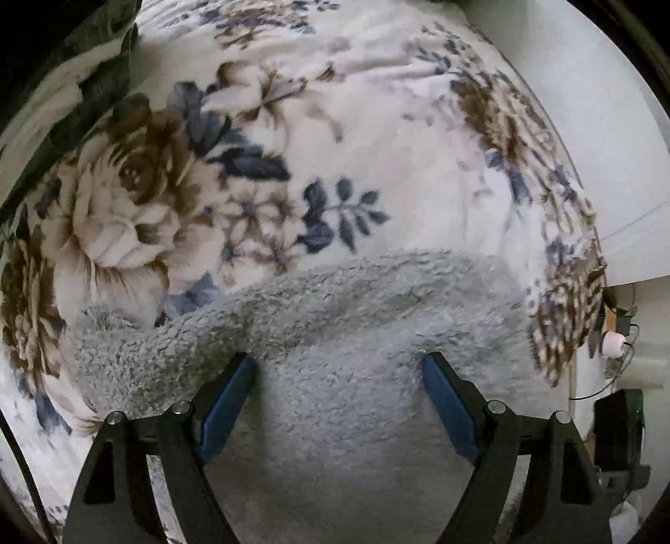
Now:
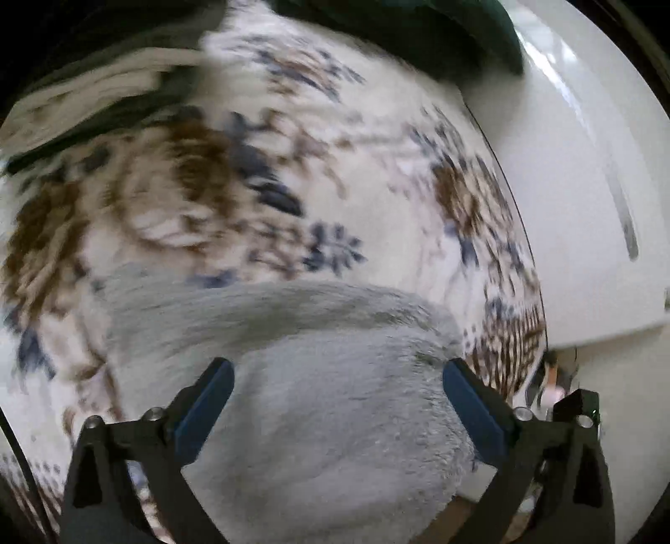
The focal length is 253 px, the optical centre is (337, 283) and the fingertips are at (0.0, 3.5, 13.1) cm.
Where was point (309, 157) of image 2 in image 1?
[284, 101]
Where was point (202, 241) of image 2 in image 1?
[162, 251]
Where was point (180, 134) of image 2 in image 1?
[120, 131]
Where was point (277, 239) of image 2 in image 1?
[257, 219]
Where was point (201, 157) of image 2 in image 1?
[143, 148]
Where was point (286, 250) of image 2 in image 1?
[271, 231]
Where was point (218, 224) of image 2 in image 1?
[179, 223]
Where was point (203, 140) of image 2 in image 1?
[145, 127]
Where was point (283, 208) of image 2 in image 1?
[258, 175]
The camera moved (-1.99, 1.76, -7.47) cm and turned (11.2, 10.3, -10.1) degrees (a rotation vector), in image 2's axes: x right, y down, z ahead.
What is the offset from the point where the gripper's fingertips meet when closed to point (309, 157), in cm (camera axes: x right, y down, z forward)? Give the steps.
In image 1: (284, 101)
Lens distortion: significant, but it mostly cancels in the depth
Without the rotation = (284, 101) rotated by (-11.2, -10.3, 10.1) degrees = (270, 152)
Parallax in x = 270 - 309 = -39 px
Pixels from centre = 270 - 337 = -67 px
Depth = (focal length · move right - pixels from centre · move ahead) / parallax = (253 · (-1.99) - (-67) · (-7.47)) / (-39) = (-503.47 - 500.49) / (-39) = -1003.96 / (-39) = 25.7 cm
Right of the camera ≈ -3.1 cm
Down from the camera ≈ -14.1 cm
From the fingertips = (right, down, depth) - fingertips = (-3.1, -14.1, 25.7) - (0.0, 3.5, 13.1) = (-3.1, -17.6, 12.6) cm
Between the fingers? no
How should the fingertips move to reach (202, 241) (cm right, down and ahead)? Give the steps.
In image 1: (162, 251)
Lens distortion: too large to triangulate
Depth by eye ≈ 19.7 cm
Right of the camera ≈ -11.8 cm
Down from the camera ≈ -3.6 cm
From the fingertips = (right, down, depth) - fingertips = (-11.8, -3.6, 19.7) - (0.0, 3.5, 13.1) = (-11.8, -7.1, 6.6) cm
Between the fingers? no
